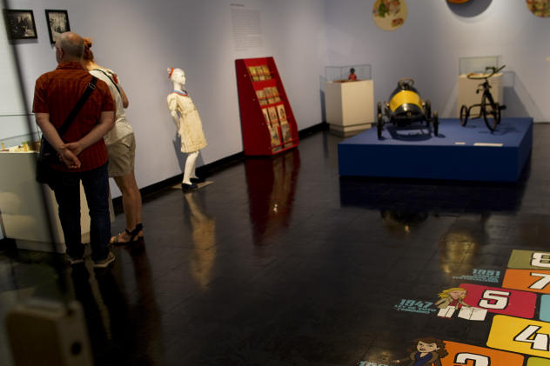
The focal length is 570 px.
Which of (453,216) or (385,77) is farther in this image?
(385,77)

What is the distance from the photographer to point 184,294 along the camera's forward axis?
4.20 metres

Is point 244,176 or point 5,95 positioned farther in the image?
point 244,176

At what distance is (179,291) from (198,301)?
260 millimetres

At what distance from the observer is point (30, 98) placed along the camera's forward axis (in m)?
6.06

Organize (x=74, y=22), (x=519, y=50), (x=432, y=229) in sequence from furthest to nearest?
(x=519, y=50), (x=74, y=22), (x=432, y=229)

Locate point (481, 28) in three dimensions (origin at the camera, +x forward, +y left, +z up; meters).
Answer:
(11.27, -4.09, 3.05)

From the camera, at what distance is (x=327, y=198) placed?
6.65 meters

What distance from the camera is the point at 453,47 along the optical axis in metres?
11.6

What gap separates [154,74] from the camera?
782 centimetres

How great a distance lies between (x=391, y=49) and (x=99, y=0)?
6.99 m

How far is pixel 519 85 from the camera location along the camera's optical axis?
1121 centimetres

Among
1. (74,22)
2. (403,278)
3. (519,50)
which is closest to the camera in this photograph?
(403,278)

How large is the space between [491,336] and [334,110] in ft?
28.9

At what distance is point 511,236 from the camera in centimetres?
489

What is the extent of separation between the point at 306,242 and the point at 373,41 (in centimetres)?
831

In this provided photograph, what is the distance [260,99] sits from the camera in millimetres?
9824

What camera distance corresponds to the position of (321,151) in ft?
32.2

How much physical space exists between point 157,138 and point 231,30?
2.68m

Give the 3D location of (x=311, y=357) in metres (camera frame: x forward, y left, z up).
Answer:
(3.15, -0.20, -0.99)

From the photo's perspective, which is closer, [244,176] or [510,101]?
[244,176]

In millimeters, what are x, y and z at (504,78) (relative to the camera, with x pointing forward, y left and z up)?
(11380, -4617, 2097)

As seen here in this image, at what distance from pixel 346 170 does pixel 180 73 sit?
2.49 m
